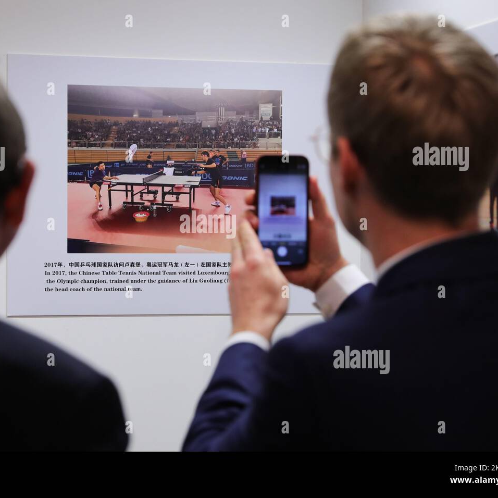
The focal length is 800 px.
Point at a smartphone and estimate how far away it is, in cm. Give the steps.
Pixel: (284, 207)
Opposite edges: (278, 156), (289, 265)
Apparent size = √((289 − 278)² + (265 − 156)²) = 110 px
Actual size ≈ 14.4 cm
Distance = focal length × actual size / apparent size = 800 × 14.4 / 110 = 104.7 cm
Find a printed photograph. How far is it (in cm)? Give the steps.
Pixel: (164, 166)
Opposite edges: (68, 193), (282, 132)
Apparent size = √((282 − 68)² + (193 − 132)²) = 223 px
Actual size ≈ 57.6 cm
Distance = focal length × actual size / apparent size = 800 × 57.6 / 223 = 206.6 cm
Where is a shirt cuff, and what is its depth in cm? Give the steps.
Pixel: (339, 289)
Opposite edges: (319, 309), (359, 269)
Apparent size = √((359 − 319)² + (309 − 269)²) = 57 px
Actual size ≈ 7.2 cm
Distance = focal length × actual size / apparent size = 800 × 7.2 / 57 = 101.1 cm
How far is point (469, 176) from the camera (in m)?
0.861
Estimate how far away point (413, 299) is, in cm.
86.1
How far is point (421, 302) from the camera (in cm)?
86.1
